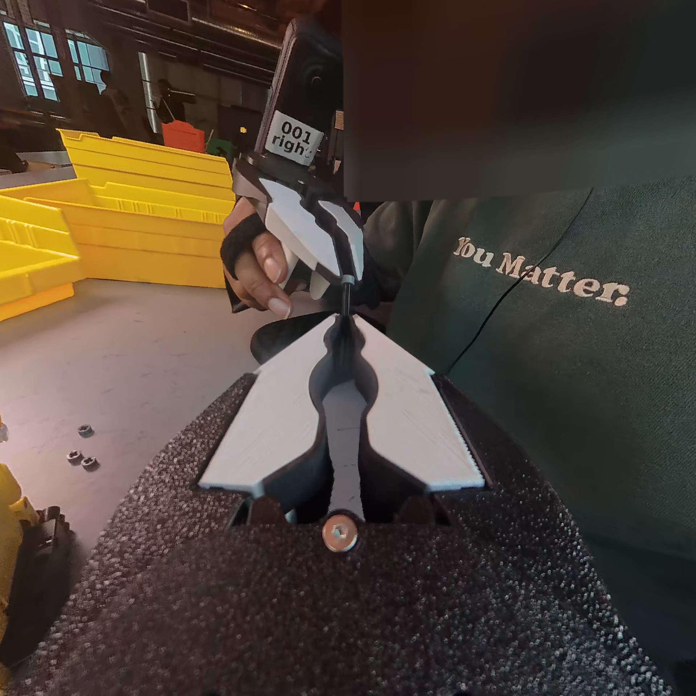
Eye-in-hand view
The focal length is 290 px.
In this image, the depth of the grey table at x=132, y=357 is roughly 29.3 cm.
Along the camera's viewing axis, the point at x=119, y=224 is 38.1 cm out.
The z-distance from the camera to the thin black axle at x=346, y=301 is 14.6 cm.
Looking at the point at x=471, y=323 and the small grey bush at x=348, y=279, the one further back is the point at x=471, y=323.
The estimated depth of the point at x=136, y=363 from the camera is 28.8 cm.
From the look of it, the point at x=289, y=438 is 7.4 cm from the camera.
The distance of the point at x=471, y=323 from the thin black axle at x=346, y=301 is about 12.7 cm.
